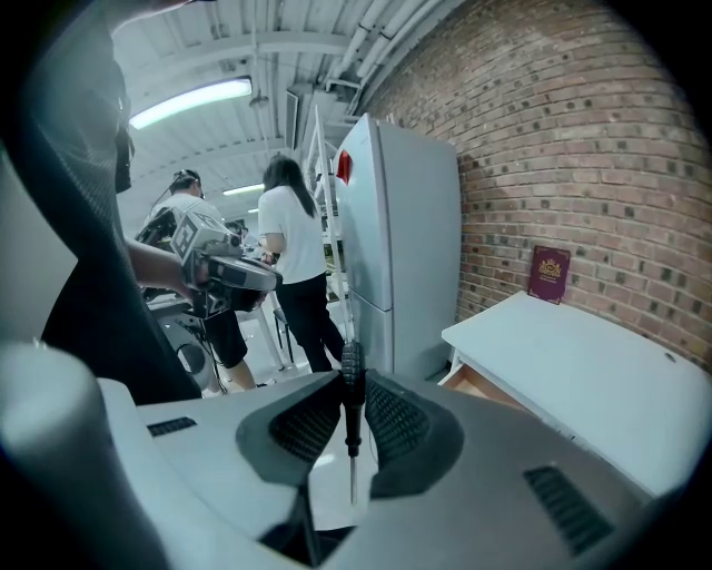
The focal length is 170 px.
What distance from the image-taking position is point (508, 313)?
476 millimetres

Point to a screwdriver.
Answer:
(352, 415)

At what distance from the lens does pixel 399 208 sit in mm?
653

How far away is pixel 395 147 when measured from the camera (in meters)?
0.574

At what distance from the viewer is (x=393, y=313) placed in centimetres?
78.2

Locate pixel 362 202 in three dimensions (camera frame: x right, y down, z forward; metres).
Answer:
(0.035, -0.373, 0.710)

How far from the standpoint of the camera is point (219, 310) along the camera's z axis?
253 millimetres

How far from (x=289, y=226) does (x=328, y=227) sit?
410 mm

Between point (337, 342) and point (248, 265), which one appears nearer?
point (248, 265)

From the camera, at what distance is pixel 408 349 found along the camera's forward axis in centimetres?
89.1

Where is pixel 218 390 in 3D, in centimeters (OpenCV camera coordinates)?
(-88.2, 68.4, 81.2)

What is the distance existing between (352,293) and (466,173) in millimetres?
1015

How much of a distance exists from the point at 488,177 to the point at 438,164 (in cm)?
27.5

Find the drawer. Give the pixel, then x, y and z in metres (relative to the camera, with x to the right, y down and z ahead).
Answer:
(478, 384), at (0.417, 0.333, 0.440)

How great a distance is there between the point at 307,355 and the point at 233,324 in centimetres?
50.9

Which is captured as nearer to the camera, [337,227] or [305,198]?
[305,198]

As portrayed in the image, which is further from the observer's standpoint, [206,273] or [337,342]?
[337,342]

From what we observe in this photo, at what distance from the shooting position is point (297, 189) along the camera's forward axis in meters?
0.755

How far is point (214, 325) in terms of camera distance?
72.5cm
